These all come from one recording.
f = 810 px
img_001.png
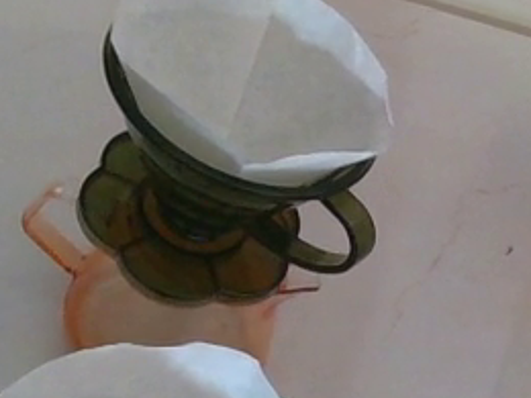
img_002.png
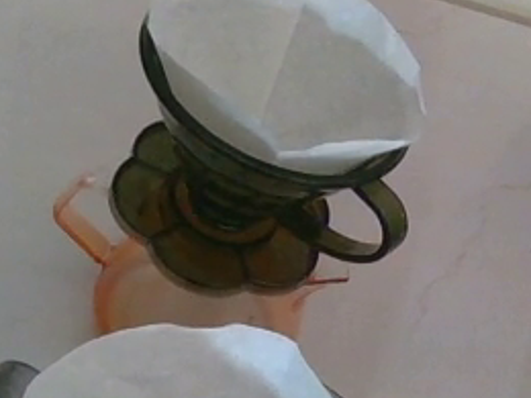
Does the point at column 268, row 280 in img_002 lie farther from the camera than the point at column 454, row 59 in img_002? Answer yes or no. No.
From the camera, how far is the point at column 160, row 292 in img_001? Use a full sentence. The point at column 160, row 292 in img_001 sits 32.1 centimetres from the camera.
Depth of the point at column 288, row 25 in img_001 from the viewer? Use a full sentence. Relative to the camera, the point at column 288, row 25 in img_001 sits at a depth of 32.8 centimetres.
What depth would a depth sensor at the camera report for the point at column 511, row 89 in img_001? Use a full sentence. From the lens, the point at column 511, row 89 in img_001 is about 70.9 centimetres away.
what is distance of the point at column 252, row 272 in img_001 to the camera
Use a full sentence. From the lens, the point at column 252, row 272 in img_001 is about 33.7 centimetres away.
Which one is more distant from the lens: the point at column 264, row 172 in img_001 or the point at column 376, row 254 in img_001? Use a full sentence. Of the point at column 264, row 172 in img_001 and the point at column 376, row 254 in img_001, the camera is farther from the point at column 376, row 254 in img_001.
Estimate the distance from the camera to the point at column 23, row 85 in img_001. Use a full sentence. From where the picture was taken, the point at column 23, row 85 in img_001 is about 50.0 centimetres away.
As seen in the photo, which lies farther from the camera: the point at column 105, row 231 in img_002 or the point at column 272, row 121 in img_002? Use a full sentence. Comparing how far the point at column 105, row 231 in img_002 and the point at column 272, row 121 in img_002 are from the camera, the farther is the point at column 105, row 231 in img_002.
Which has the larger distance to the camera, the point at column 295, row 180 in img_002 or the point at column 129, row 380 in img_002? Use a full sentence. Out of the point at column 295, row 180 in img_002 and the point at column 129, row 380 in img_002, the one further from the camera is the point at column 295, row 180 in img_002.
